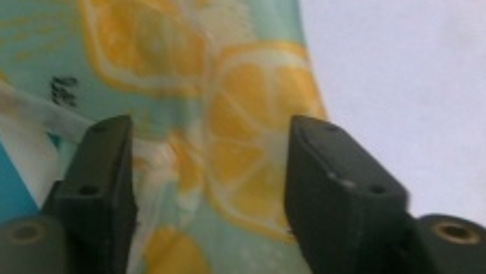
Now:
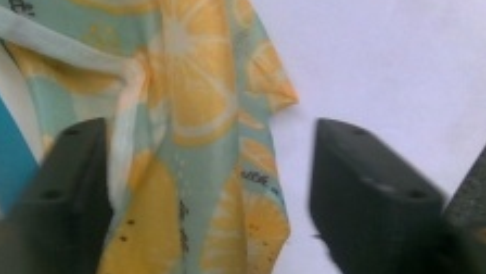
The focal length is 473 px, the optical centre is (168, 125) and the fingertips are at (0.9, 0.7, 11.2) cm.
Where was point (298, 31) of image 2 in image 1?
[333, 63]
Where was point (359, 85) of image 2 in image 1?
[394, 124]
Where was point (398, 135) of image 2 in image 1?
[432, 179]
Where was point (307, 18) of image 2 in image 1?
[343, 49]
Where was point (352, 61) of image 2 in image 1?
[388, 98]
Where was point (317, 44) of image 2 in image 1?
[353, 78]
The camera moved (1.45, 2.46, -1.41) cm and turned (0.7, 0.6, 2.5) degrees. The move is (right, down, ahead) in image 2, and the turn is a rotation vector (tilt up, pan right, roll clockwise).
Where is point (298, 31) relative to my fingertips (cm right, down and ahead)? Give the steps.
Same point in image 1: (333, 63)
Lens distortion: small
Corrected for the turn = (333, 63) rotated by (-0.7, -0.6, -2.5) degrees = (324, 62)
Shift in y = 62 - 31 = 31 px
Pixels from centre = 62 - 125 = -63 px
Depth = (focal length · move down - pixels from centre · move ahead) / shift = (473 · 2.46 - (-63) · (-1.41)) / 31 = (1163.58 - 88.83) / 31 = 1074.75 / 31 = 34.7 cm
Right of the camera = (x - centre x) · depth / focal length = (298 - 168) · 34.7 / 473 = 9.5 cm
Down from the camera = (y - centre y) · depth / focal length = (31 - 125) · 34.7 / 473 = -6.9 cm
Offset = (right, down, depth) - fingertips = (9.5, -6.9, 34.7) - (0.9, 0.7, 11.2) = (8.6, -7.6, 23.5) cm
Between the fingers? no
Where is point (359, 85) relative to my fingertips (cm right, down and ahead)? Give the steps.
Same point in image 1: (394, 124)
Lens distortion: small
Corrected for the turn = (394, 124) rotated by (-0.7, -0.6, -2.5) degrees = (388, 120)
Shift in y = 120 - 85 = 35 px
Pixels from centre = 120 - 125 = -5 px
Depth = (focal length · move down - pixels from centre · move ahead) / shift = (473 · 2.46 - (-5) · (-1.41)) / 35 = (1163.58 - 7.05) / 35 = 1156.53 / 35 = 33.0 cm
Right of the camera = (x - centre x) · depth / focal length = (359 - 168) · 33.0 / 473 = 13.3 cm
Down from the camera = (y - centre y) · depth / focal length = (85 - 125) · 33.0 / 473 = -2.8 cm
Offset = (right, down, depth) - fingertips = (13.3, -2.8, 33.0) - (0.9, 0.7, 11.2) = (12.4, -3.5, 21.8) cm
Between the fingers? no
